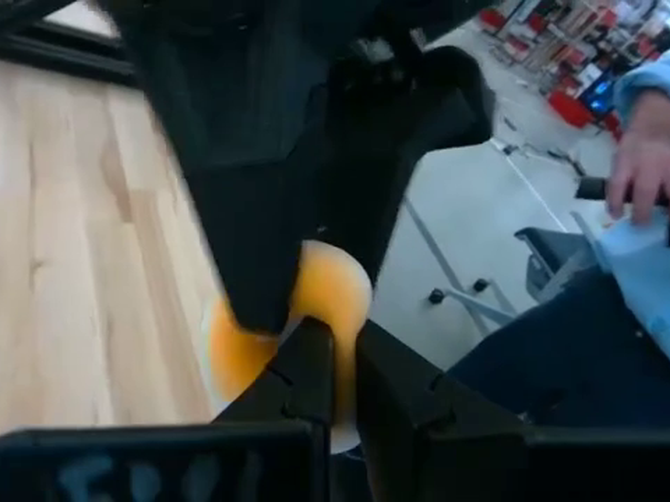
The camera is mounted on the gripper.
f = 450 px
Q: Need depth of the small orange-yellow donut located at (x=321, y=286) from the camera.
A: 10 cm, roughly.
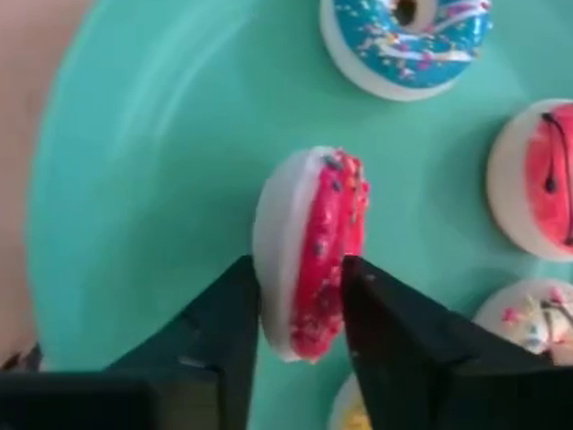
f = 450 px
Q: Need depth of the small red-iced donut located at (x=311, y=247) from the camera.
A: 9 cm, roughly.
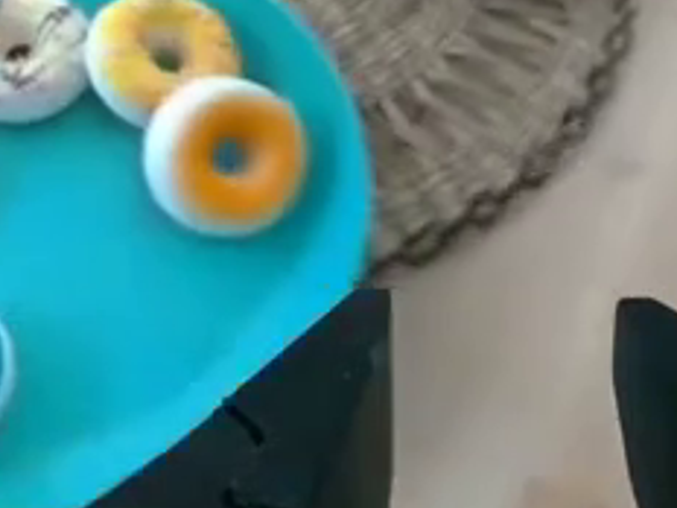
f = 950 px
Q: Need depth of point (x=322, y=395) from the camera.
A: 8 cm, roughly.
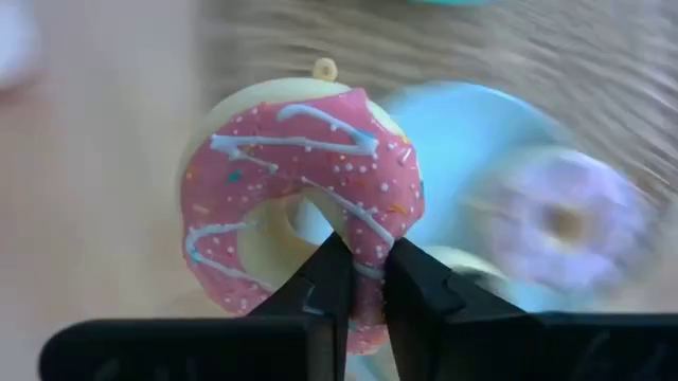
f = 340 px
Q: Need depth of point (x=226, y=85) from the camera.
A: 19 cm, roughly.
